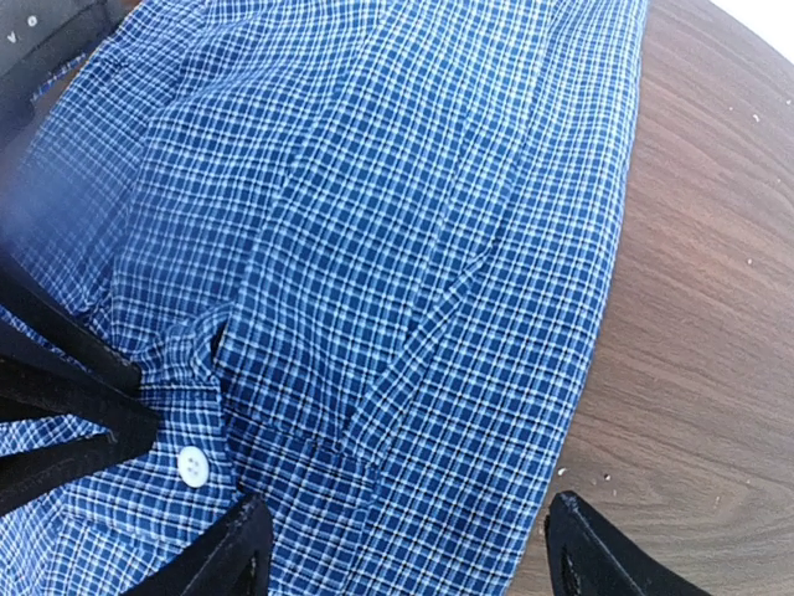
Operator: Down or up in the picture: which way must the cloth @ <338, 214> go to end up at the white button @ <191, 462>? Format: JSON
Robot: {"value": "down"}
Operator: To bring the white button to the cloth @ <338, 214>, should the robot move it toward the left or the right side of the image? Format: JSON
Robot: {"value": "right"}
